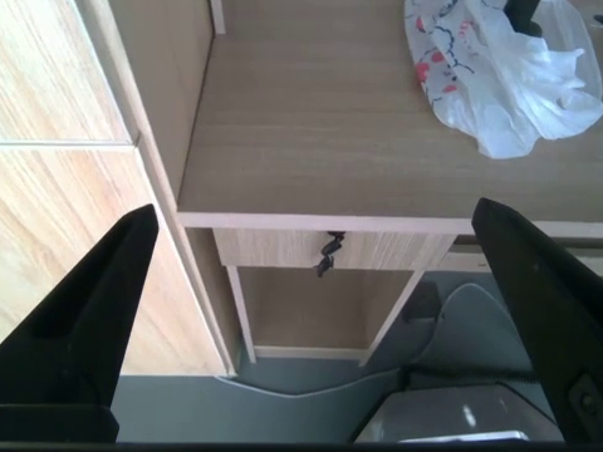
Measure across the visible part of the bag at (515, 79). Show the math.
Actual size ≈ 20.8 cm
Edge pixels: (418, 79), (602, 79)
Size in the image = 602 - 418 = 184 px
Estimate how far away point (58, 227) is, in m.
0.434
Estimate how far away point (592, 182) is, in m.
0.456
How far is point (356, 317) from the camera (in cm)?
98.8
